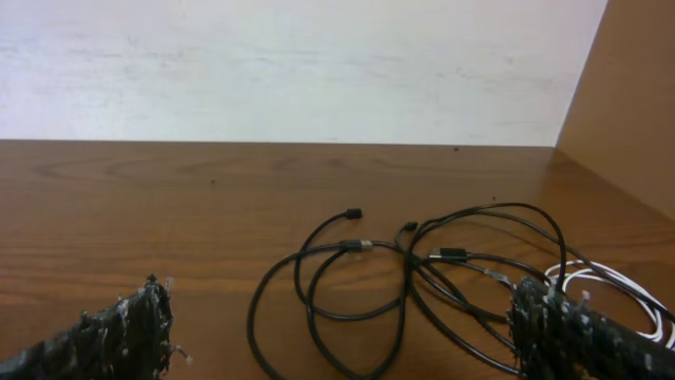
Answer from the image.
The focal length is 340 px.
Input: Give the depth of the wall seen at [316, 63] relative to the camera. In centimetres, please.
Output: ~55.7 centimetres.
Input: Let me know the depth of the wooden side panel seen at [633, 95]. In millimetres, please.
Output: ~521 millimetres.
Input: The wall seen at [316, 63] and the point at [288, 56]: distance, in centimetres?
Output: ~4.7 centimetres.
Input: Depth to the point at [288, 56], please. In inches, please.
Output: ~21.5 inches.
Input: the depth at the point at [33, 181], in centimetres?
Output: ~44.8 centimetres.
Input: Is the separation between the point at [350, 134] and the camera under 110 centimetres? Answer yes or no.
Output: Yes.
